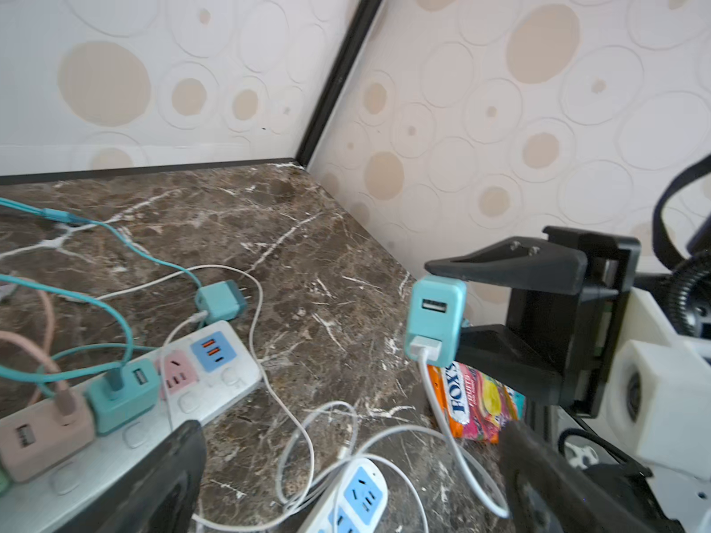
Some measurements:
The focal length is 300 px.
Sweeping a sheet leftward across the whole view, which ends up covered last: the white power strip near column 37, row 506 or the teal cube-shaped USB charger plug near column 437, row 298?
the white power strip

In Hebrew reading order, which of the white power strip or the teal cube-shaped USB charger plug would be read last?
the white power strip

